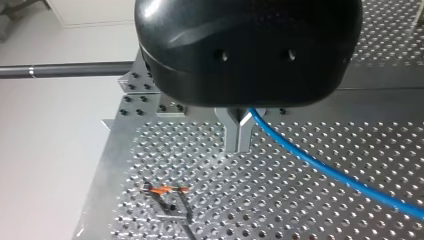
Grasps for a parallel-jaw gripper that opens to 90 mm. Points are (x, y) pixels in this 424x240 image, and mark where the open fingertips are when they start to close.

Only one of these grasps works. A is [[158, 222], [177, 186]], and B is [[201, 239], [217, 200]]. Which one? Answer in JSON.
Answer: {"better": "A", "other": "misses"}

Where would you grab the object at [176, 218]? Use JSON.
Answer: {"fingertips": [[160, 221], [178, 185]]}

